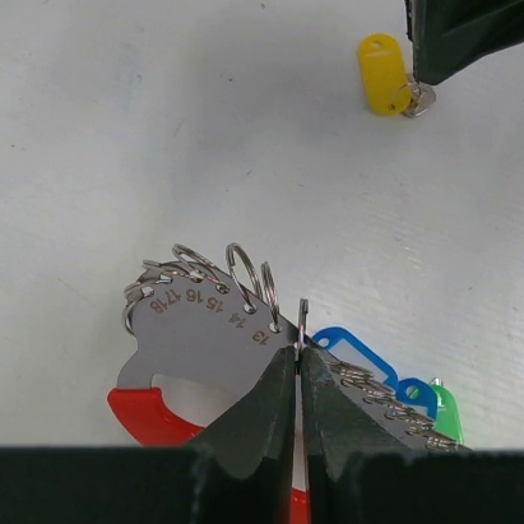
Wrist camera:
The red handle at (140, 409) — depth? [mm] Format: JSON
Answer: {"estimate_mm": 183}
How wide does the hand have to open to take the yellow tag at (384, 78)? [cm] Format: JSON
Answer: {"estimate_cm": 2.2}
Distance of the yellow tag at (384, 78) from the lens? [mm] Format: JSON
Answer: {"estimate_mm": 252}
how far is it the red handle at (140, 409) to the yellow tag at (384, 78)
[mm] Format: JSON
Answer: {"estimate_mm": 195}
